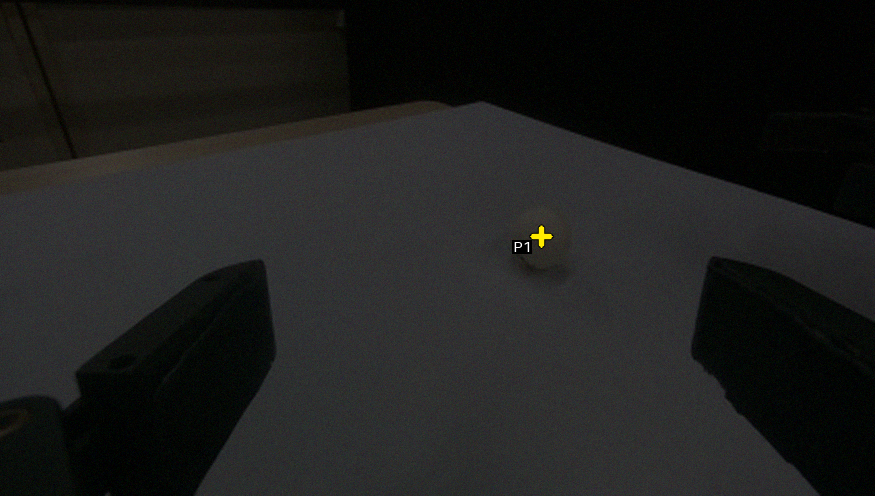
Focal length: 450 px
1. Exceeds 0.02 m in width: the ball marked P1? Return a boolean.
True
